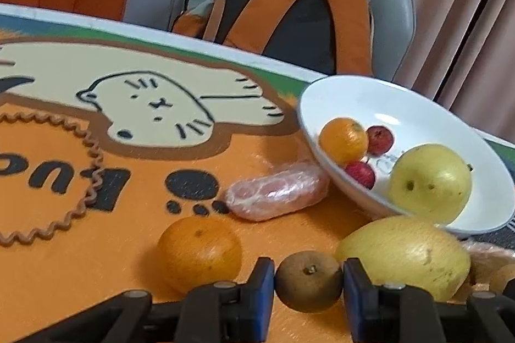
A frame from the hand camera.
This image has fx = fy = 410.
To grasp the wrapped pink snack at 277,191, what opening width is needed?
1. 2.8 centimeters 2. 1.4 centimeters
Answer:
1.
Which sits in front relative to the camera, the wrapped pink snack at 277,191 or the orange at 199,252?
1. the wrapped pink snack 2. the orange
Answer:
2.
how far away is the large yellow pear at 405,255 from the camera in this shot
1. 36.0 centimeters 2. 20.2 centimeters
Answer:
2.
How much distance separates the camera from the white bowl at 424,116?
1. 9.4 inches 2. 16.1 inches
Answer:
2.
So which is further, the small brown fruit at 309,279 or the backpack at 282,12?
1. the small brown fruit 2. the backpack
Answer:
2.
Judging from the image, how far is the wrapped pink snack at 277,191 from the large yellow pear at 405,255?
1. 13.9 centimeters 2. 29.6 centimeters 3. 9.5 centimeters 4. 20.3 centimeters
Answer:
3.
